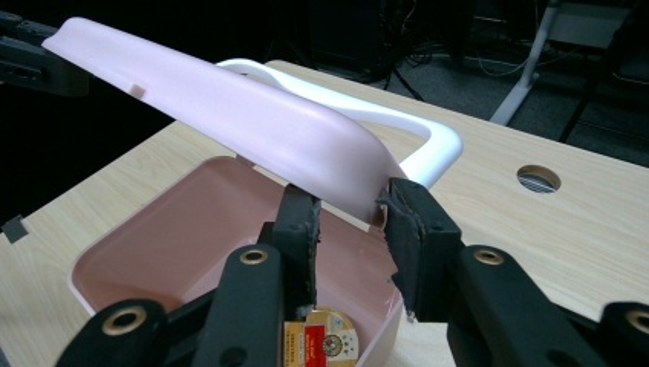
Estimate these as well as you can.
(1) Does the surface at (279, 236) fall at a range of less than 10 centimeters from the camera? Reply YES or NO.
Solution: YES
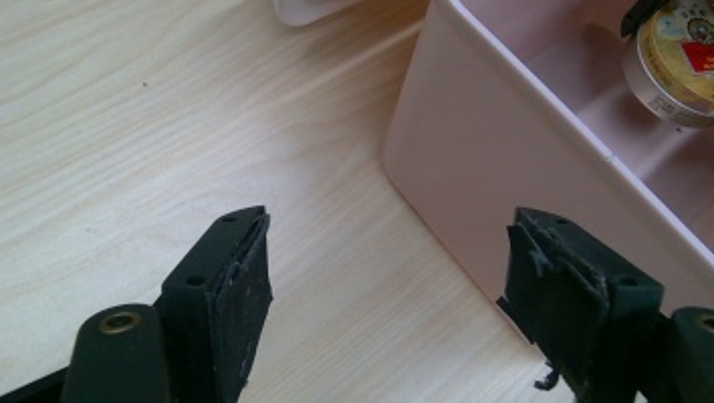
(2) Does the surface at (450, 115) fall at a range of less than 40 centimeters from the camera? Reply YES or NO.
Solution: YES
